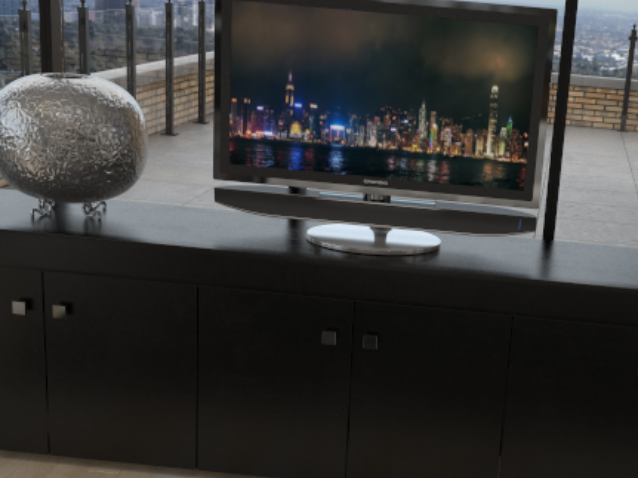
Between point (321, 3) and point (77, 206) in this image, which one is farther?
point (77, 206)

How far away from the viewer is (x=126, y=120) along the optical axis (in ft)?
13.2

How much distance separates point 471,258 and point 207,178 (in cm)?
111

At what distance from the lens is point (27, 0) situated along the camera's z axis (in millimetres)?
4592

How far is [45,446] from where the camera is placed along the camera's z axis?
4.11m

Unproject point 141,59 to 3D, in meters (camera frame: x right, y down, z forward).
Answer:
(-0.57, -0.57, 4.56)

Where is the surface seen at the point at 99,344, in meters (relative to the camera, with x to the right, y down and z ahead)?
(-0.65, 0.32, 4.01)

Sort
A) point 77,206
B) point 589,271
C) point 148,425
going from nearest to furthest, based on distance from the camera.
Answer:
point 589,271 → point 148,425 → point 77,206

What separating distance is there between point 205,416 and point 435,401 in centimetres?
71

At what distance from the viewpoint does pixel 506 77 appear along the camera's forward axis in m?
3.86

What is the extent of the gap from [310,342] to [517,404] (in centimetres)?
64

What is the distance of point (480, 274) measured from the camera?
3666 millimetres

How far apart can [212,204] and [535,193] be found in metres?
1.22

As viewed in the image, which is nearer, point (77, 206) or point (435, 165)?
point (435, 165)

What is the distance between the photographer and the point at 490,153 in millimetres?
3904

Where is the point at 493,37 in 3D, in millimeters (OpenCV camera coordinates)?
(502, -568, 3846)

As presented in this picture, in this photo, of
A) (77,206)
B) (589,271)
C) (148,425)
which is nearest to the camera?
(589,271)

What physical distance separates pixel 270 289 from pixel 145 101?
108 cm

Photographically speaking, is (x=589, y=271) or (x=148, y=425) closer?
(x=589, y=271)

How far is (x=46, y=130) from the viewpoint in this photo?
12.9 feet

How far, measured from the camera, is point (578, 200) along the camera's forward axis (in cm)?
436

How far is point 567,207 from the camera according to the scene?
4.37 meters

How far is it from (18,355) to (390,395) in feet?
3.71
